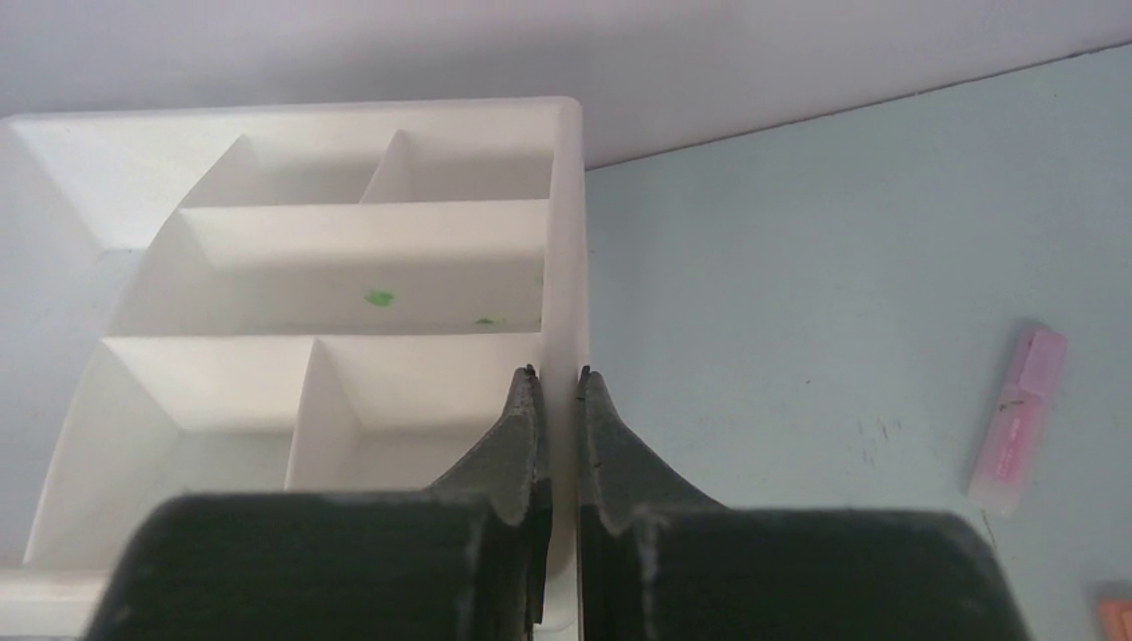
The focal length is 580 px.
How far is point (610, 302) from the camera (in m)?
0.448
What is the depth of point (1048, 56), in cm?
42.5
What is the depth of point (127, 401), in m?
0.188
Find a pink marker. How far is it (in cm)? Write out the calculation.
Location: (1039, 353)
Opposite edges: (988, 510), (1047, 330)
Span in the image = √((1047 - 988)² + (510 - 330)²) = 189 px
Real span ≈ 11.5 cm
Distance = focal length · real span / span in the image = 580 · 11.5 / 189 = 35.3 cm
